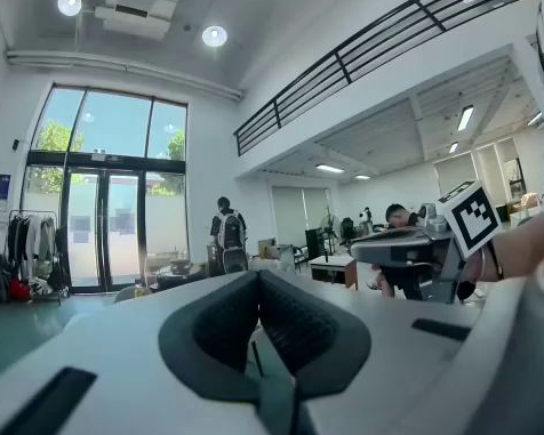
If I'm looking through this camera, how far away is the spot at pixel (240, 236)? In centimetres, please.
263.7 cm
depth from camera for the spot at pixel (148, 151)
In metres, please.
3.757 m
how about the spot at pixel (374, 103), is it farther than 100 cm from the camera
yep
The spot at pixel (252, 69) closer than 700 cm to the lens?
yep
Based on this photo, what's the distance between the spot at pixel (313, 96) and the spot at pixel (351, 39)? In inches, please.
55.6 in
